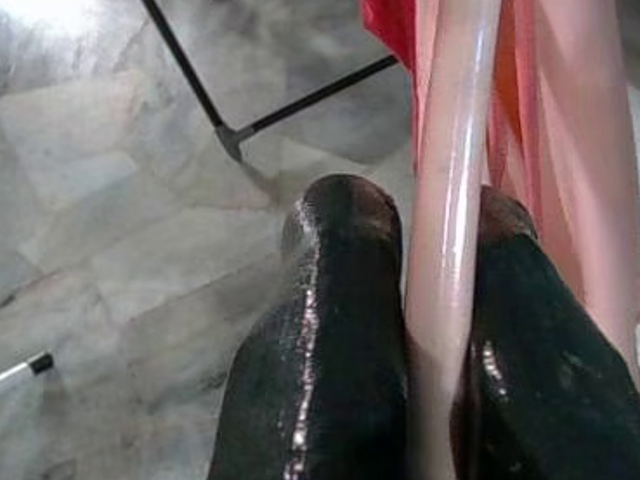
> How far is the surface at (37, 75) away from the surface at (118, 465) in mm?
814 millimetres.
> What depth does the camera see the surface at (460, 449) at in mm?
63 millimetres.
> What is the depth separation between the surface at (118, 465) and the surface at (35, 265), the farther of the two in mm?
203 millimetres.
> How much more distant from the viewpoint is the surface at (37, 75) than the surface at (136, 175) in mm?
221 millimetres.
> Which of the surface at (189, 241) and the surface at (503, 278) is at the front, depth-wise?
The surface at (503, 278).
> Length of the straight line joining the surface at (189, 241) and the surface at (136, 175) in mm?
181 millimetres.
